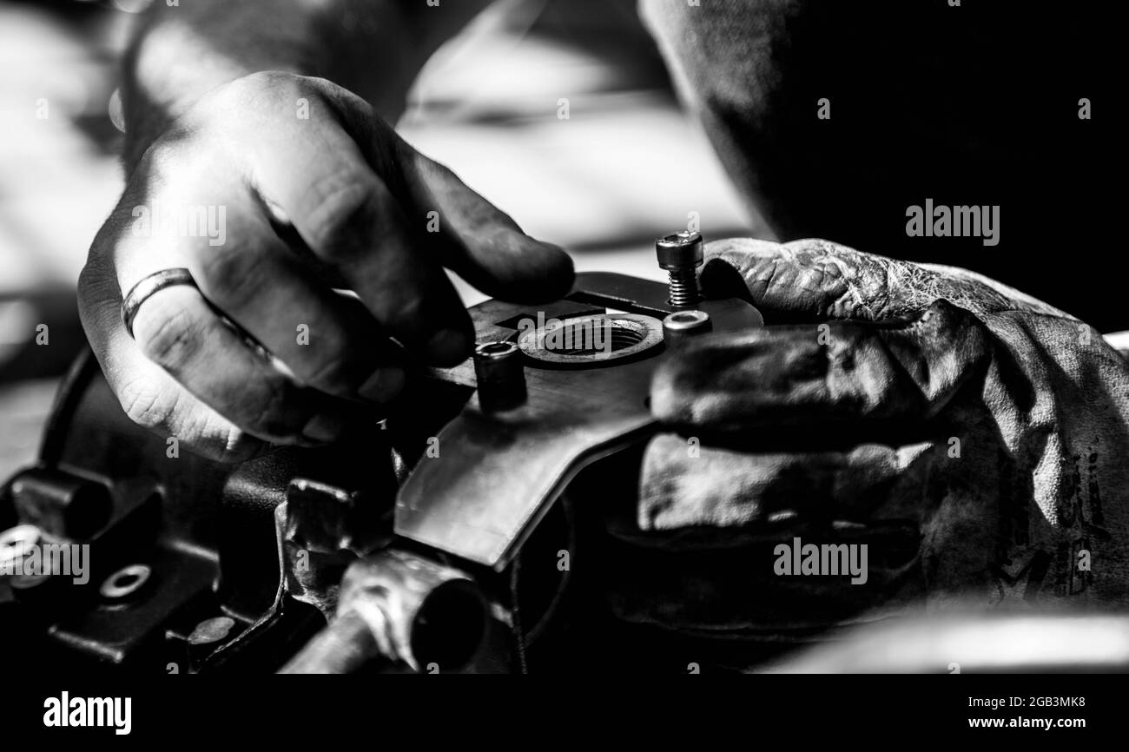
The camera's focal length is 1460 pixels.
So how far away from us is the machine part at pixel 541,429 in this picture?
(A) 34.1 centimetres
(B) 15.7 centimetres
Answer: A
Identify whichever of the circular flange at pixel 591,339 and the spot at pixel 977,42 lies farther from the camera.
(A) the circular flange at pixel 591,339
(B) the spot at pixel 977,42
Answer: B
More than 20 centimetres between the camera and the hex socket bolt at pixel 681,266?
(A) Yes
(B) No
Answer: A
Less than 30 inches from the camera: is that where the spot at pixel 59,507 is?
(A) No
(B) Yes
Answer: B
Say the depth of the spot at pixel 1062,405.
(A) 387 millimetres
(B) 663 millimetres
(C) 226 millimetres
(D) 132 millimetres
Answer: A
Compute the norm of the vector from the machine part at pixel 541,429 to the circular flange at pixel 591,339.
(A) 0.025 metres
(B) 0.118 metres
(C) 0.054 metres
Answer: C
